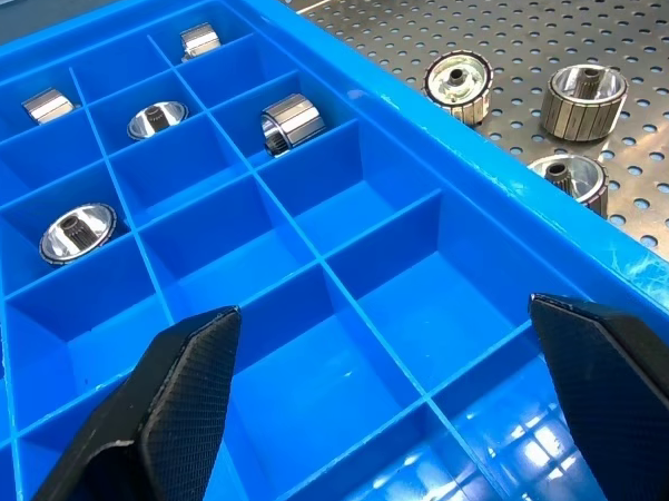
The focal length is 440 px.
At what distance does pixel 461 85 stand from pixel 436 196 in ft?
0.489

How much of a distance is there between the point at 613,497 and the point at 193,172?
0.230 metres

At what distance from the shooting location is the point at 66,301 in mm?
190

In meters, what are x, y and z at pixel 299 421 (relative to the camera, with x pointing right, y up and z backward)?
(-0.014, -0.069, -0.175)

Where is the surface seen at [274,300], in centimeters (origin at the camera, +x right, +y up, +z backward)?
(-2.3, -1.9, -16.8)

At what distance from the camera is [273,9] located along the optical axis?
0.236 m

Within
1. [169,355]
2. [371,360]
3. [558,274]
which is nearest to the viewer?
[169,355]

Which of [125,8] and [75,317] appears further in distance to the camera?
[125,8]

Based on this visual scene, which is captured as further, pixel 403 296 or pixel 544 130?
pixel 544 130

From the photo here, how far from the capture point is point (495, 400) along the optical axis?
0.520ft

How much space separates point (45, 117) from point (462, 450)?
28.4cm

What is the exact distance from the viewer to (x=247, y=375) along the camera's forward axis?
0.617 feet

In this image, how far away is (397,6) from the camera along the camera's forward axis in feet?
1.424

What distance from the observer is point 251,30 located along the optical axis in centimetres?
25.5

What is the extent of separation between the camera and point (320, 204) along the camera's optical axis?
235 mm

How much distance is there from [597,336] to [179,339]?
2.92 inches

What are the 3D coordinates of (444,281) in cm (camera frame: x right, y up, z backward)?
(5.0, -1.4, -19.7)

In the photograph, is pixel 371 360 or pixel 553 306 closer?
pixel 553 306

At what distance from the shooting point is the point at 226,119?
236mm

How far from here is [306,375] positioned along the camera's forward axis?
18.4cm

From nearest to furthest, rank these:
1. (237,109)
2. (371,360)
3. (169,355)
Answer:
(169,355), (371,360), (237,109)
